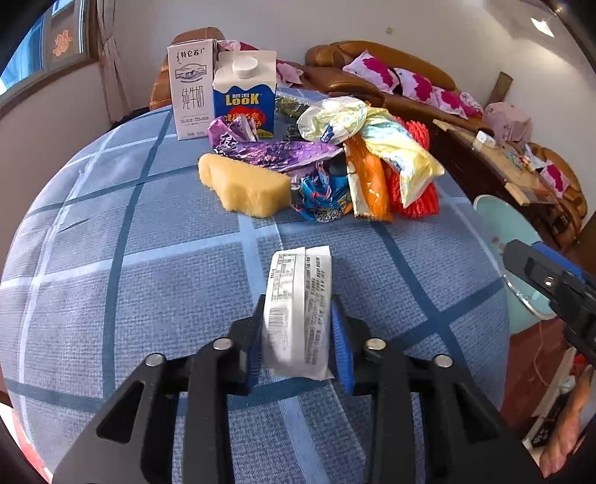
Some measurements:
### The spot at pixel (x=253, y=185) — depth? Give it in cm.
Roughly 15.2 cm.

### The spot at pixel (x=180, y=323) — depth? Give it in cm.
Roughly 11.5 cm.

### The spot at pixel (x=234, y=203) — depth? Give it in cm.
Roughly 16.3 cm.

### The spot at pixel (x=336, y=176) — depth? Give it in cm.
Roughly 17.3 cm.

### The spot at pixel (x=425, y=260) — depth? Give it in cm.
Roughly 15.7 cm.

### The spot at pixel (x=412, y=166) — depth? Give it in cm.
Roughly 13.2 cm.

